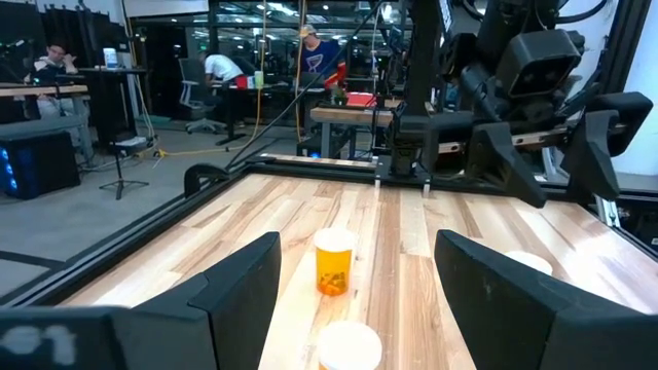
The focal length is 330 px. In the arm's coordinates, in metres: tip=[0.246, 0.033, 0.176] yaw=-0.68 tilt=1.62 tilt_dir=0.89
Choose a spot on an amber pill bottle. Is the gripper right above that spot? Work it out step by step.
Amber pill bottle: pixel (333, 261)
Spot straight below the gripper: below the picture
Error right in the picture ≈ -0.002 m
Error up in the picture ≈ 0.228 m
Picture right, in the arm's axes = (cos(yaw), sin(yaw)) = (cos(-0.68), sin(-0.68)) = (0.778, -0.629)
Picture up, in the arm's axes = (-sin(yaw), cos(yaw)) = (0.629, 0.778)
Move = error right · picture right + error up · picture up = -0.002 · (0.778, -0.629) + 0.228 · (0.629, 0.778) = (0.142, 0.179) m
Goal = tip + move = (0.246, 0.033) + (0.142, 0.179) = (0.388, 0.212) m
Length of the move = √(0.142² + 0.179²) = 0.228 m
Lined up (within 0.02 m)? 0.228 ≥ 0.02, so no
